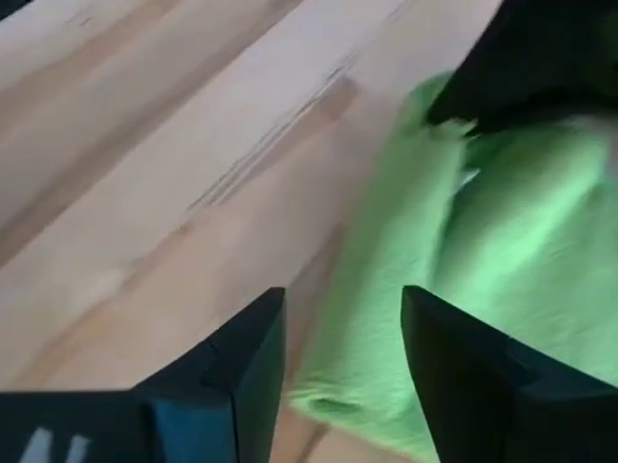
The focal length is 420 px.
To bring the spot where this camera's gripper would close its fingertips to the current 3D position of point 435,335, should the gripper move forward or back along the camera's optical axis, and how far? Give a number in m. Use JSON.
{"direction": "back", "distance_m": 0.026}

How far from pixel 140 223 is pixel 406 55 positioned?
6.03 inches

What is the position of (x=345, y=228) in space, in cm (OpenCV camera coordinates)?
(1.5, -0.1, 17.4)

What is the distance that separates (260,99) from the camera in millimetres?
192

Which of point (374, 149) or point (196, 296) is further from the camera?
point (374, 149)

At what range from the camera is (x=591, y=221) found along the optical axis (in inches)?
6.87

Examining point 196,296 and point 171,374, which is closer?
point 171,374

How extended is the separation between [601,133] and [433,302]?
13.7cm

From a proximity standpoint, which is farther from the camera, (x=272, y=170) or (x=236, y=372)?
(x=272, y=170)

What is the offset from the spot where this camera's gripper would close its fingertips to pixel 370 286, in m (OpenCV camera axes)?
(0.011, 0.000, 0.036)

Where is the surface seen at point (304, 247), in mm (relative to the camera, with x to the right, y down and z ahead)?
(-2, 7, 169)

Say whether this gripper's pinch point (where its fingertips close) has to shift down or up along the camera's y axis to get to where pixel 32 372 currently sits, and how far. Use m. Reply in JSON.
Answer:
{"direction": "down", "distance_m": 0.029}

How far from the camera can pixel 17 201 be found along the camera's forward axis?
0.16 meters

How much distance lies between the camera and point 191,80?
0.626ft

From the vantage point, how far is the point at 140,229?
0.16m

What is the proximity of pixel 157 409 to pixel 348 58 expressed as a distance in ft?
0.67

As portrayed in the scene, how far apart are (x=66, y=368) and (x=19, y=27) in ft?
0.51

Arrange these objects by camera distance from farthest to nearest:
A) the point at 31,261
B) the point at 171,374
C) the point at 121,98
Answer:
the point at 121,98 → the point at 31,261 → the point at 171,374

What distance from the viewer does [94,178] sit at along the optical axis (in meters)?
0.17

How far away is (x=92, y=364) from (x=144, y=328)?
0.02m

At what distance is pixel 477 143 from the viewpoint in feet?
0.58

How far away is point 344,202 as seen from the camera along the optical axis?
17.9cm

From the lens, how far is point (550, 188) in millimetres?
167

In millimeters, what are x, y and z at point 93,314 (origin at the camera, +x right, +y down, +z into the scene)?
(-78, 30, 149)

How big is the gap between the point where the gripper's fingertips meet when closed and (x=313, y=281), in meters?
0.06

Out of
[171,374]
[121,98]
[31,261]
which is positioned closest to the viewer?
[171,374]

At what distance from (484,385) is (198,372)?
45 mm
